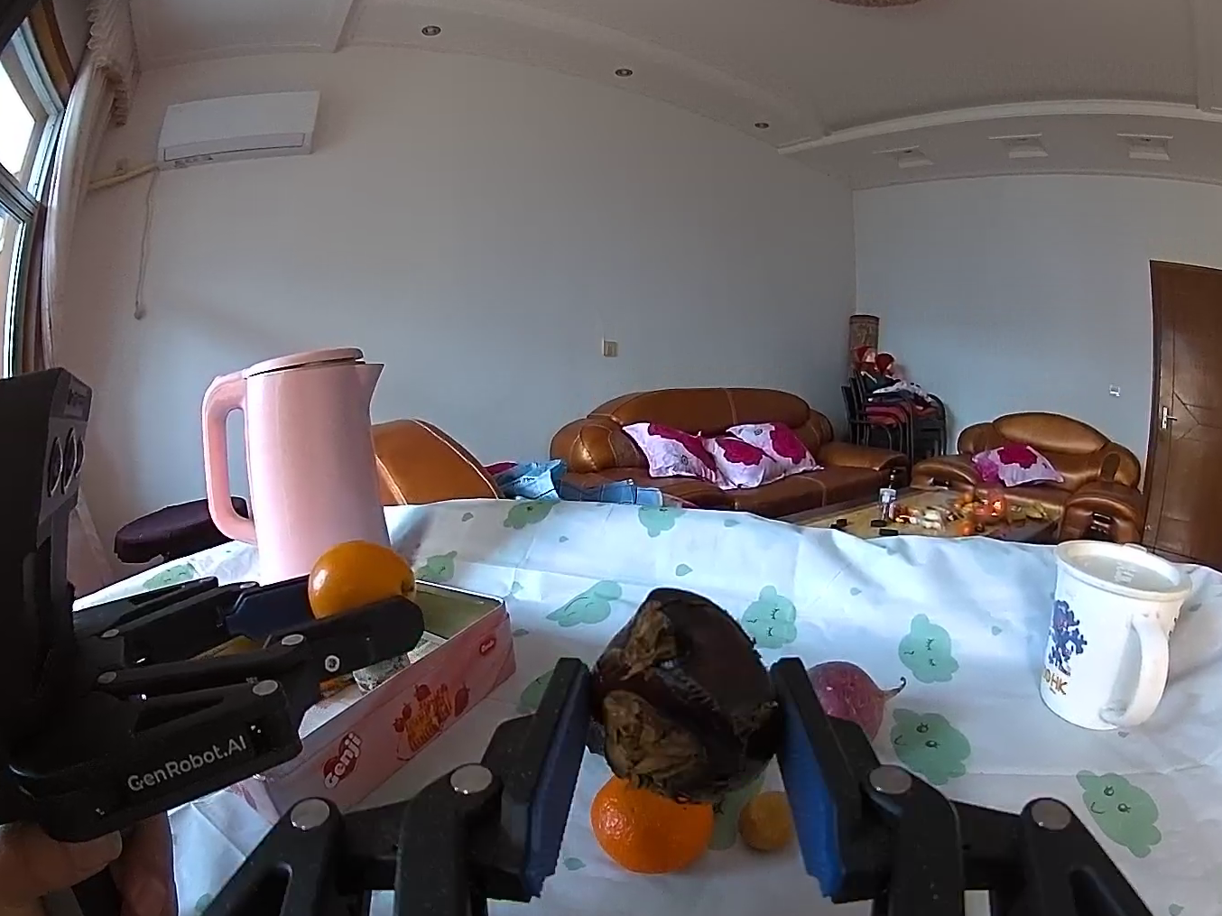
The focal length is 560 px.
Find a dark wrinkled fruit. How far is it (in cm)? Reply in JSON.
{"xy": [686, 713], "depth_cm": 9.9}
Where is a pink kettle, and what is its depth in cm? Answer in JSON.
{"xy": [305, 403], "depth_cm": 38.8}
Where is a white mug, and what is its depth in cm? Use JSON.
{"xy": [1117, 599], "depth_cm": 22.8}
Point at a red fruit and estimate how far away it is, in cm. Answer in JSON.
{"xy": [847, 692], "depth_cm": 24.7}
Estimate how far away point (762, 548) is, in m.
0.449
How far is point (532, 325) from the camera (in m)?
2.696
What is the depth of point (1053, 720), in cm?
26.6
